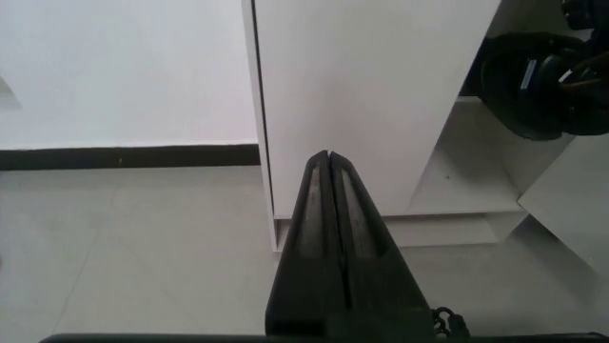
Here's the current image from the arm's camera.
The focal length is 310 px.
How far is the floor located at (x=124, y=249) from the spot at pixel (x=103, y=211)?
approx. 133 millimeters
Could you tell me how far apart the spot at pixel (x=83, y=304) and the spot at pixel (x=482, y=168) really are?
approx. 923 millimeters
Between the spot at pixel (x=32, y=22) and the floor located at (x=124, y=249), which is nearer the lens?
the spot at pixel (x=32, y=22)
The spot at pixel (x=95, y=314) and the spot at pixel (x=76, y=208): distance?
approx. 292 millimeters
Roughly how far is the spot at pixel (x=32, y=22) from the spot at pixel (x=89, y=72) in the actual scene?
approx. 119 millimeters
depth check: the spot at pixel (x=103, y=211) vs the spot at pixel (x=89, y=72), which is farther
the spot at pixel (x=103, y=211)
